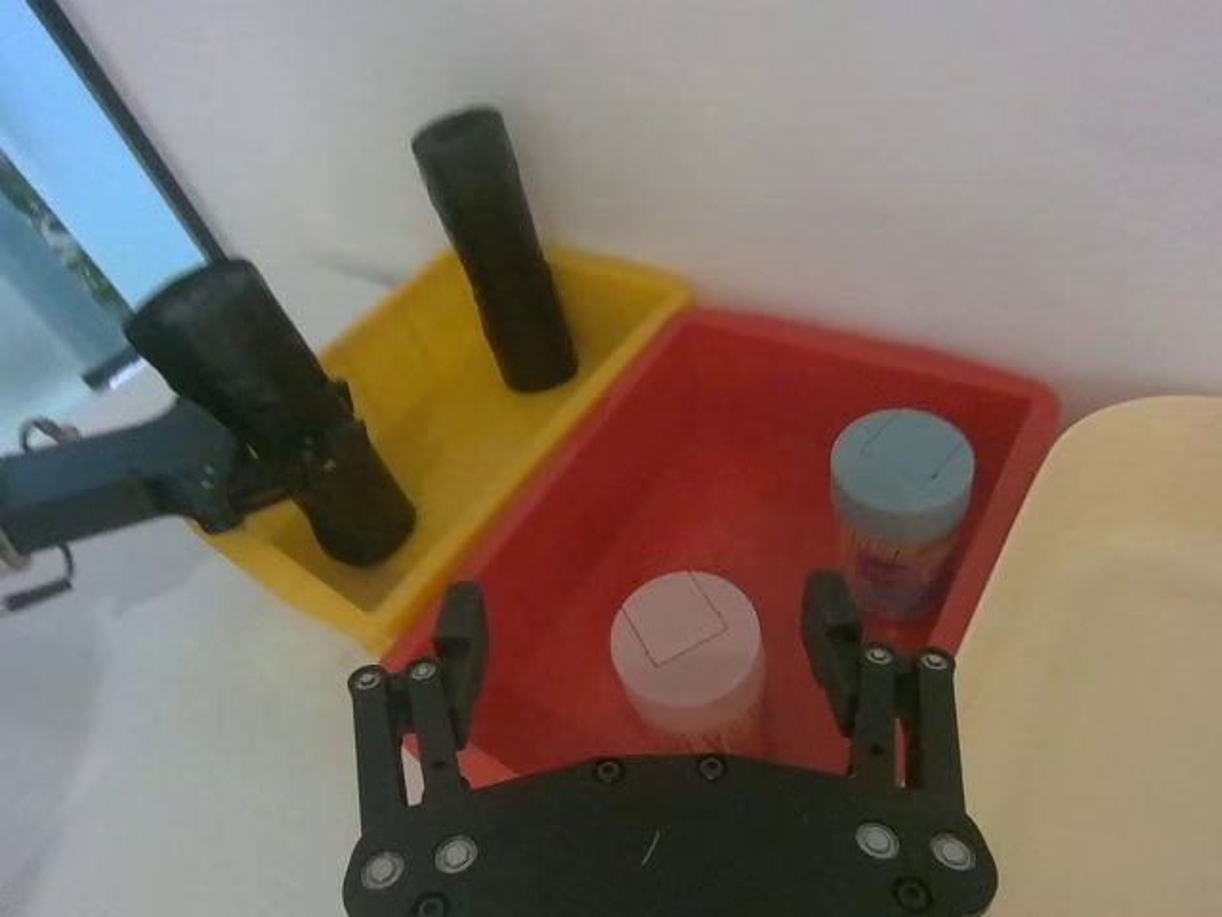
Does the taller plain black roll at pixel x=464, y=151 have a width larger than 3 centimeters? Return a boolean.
True

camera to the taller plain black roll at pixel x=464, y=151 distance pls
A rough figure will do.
35 centimeters from the camera.

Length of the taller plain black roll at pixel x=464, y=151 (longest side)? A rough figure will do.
around 16 centimeters

